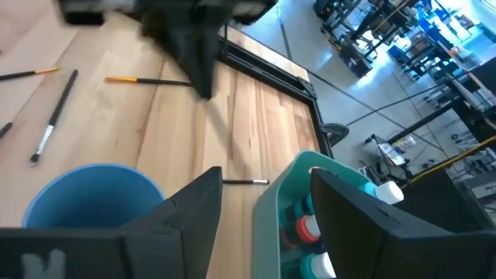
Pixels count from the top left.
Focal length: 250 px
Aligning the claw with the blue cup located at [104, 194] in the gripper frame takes 0.130 meters left and 0.059 meters down.
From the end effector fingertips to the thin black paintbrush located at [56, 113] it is 0.316 meters.
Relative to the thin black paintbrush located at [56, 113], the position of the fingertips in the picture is lower.
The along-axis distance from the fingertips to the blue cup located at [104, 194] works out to 0.084 meters.
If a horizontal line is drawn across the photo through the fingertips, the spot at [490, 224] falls below it.
